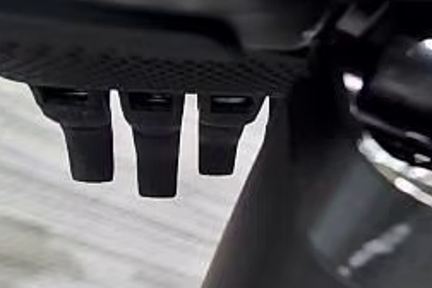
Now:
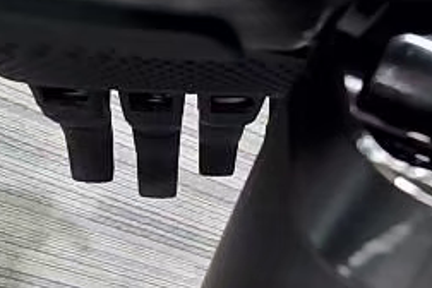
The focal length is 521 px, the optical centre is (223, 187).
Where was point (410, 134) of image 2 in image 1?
on the gripper
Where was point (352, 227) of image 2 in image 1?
on the gripper
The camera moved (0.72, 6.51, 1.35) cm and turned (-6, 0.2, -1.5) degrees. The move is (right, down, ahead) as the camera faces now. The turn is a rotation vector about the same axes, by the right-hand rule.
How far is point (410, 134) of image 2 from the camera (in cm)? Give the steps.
In image 1: it moves with the camera, so can't triangulate
Depth by eye ≈ 7.0 cm
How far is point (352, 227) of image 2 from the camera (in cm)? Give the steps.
In image 1: it moves with the camera, so can't triangulate
Depth by eye ≈ 6.9 cm
